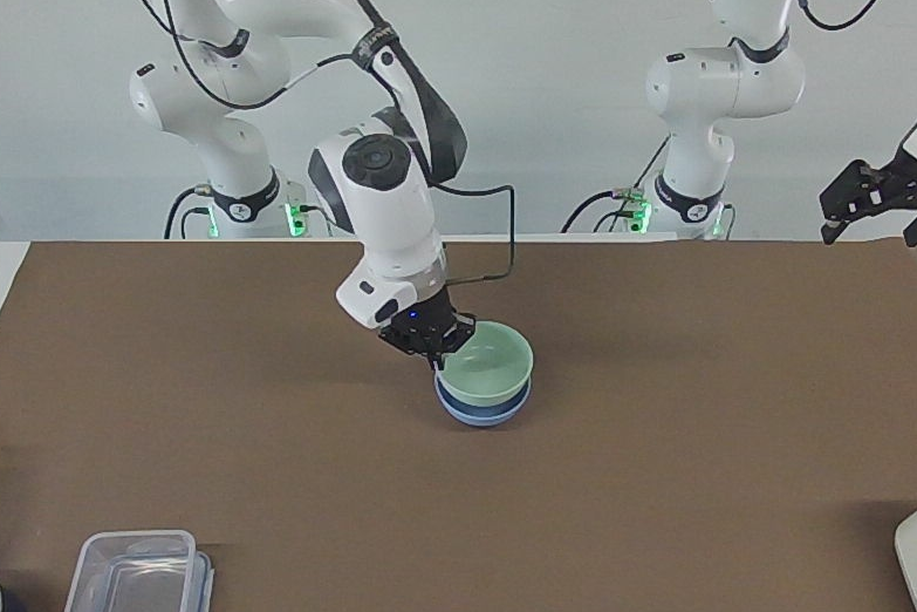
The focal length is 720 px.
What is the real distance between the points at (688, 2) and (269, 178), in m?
0.980
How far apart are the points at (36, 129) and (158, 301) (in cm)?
93.6
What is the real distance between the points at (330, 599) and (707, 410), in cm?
58.9
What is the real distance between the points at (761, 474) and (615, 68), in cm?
110.1
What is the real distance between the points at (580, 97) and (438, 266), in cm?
112.6
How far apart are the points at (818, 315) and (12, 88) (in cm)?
177.5
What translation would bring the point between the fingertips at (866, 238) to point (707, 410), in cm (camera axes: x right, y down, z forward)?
-7.2, 19.5, 28.9
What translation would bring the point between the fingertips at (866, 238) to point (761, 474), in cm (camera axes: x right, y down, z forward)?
-1.8, 27.9, 22.8
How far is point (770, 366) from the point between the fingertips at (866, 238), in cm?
36.3
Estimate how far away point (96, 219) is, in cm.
195.9
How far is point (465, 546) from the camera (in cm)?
92.3
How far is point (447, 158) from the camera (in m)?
0.804
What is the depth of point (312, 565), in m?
0.904
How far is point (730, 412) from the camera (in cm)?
104.9
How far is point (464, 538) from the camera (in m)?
0.930
